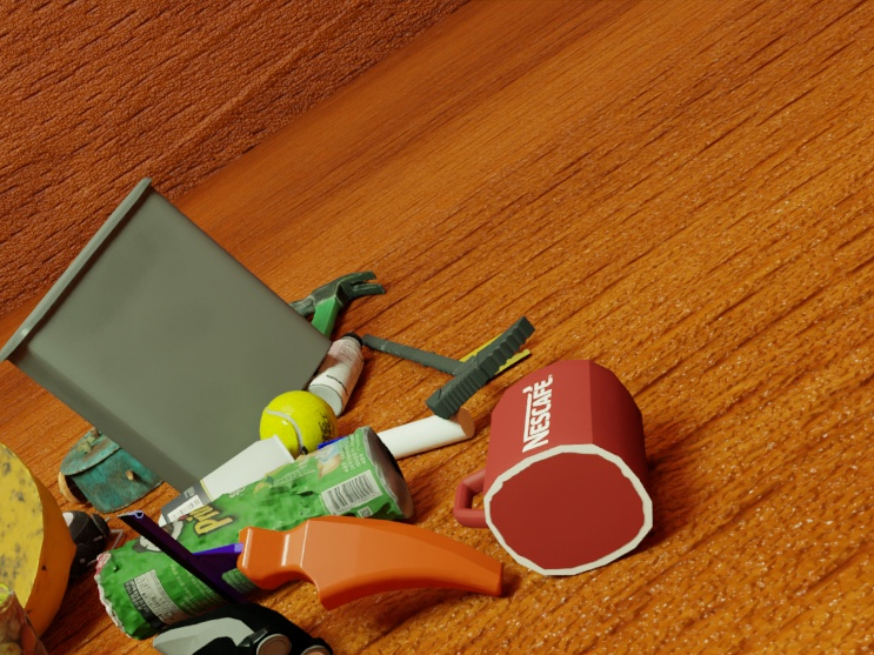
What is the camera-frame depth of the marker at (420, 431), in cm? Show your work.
Opposite edges: (384, 445), (472, 419)
Actual size across the line of sight ≈ 7.1 cm
Apparent size = √((472 − 384)² + (445 − 419)²) = 92 px
Focal length ≈ 1080 px
Depth = focal length × actual size / apparent size = 1080 × 7.1 / 92 = 83.3 cm
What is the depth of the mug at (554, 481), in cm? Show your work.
Opposite edges: (562, 361), (560, 576)
Actual size across the line of sight ≈ 12.3 cm
Apparent size = √((562 − 560)² + (576 − 361)²) = 215 px
Depth = focal length × actual size / apparent size = 1080 × 12.3 / 215 = 61.8 cm
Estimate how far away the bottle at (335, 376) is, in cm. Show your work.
Opposite edges: (358, 339), (323, 400)
Actual size across the line of sight ≈ 6.5 cm
Apparent size = √((358 − 323)² + (400 − 339)²) = 70 px
Depth = focal length × actual size / apparent size = 1080 × 6.5 / 70 = 100.3 cm
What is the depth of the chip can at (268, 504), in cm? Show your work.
Opposite edges: (101, 603), (398, 467)
Actual size across the line of sight ≈ 23.0 cm
Apparent size = √((398 − 101)² + (603 − 467)²) = 327 px
Depth = focal length × actual size / apparent size = 1080 × 23.0 / 327 = 76.0 cm
